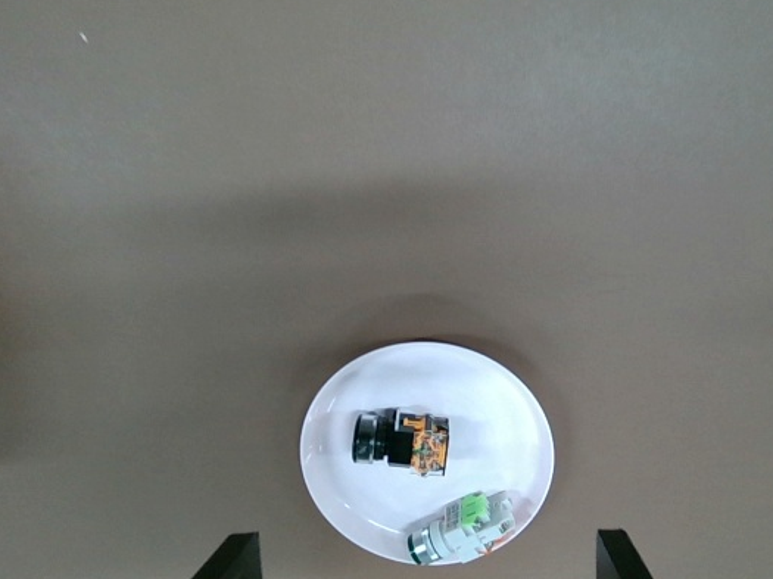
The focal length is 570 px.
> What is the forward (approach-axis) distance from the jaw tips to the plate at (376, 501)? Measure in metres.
0.269m.
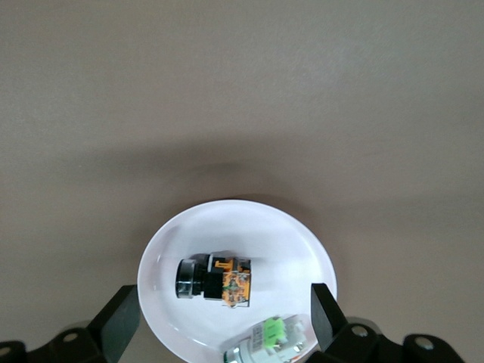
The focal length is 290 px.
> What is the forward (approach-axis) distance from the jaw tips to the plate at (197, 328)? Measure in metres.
0.124m.
